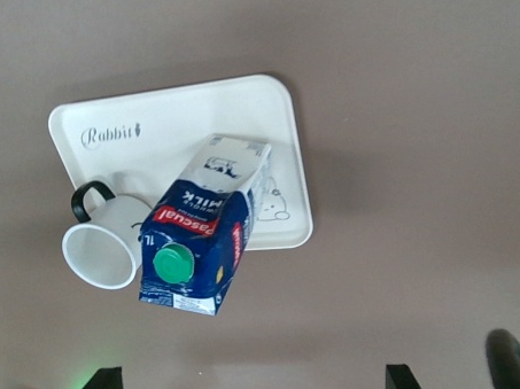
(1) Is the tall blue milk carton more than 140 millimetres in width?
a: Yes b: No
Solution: b
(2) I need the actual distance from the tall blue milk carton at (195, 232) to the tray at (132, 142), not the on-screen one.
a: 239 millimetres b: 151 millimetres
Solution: a
